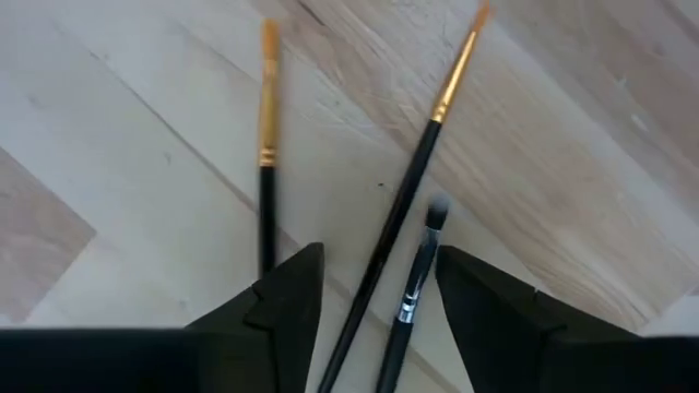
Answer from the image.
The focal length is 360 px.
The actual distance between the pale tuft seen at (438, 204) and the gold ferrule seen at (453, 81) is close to 4 cm.
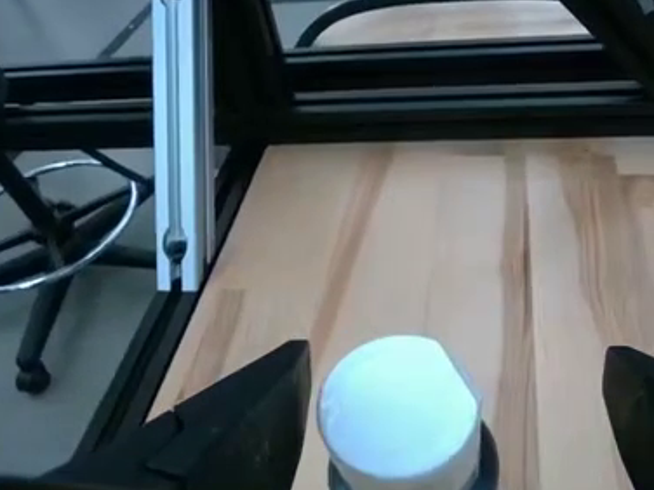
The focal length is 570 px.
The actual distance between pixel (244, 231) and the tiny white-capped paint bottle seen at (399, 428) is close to 20 cm.
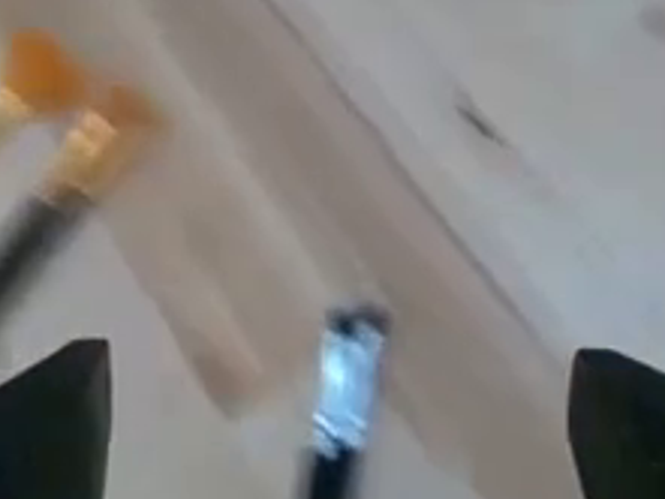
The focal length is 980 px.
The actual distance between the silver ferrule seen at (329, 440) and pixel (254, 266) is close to 5 cm.
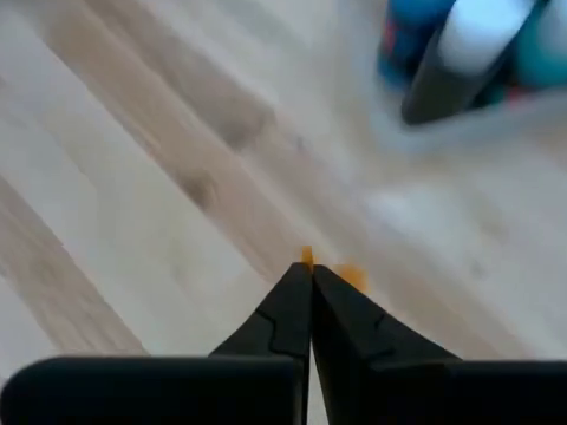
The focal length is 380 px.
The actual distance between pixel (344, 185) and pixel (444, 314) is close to 10 cm.
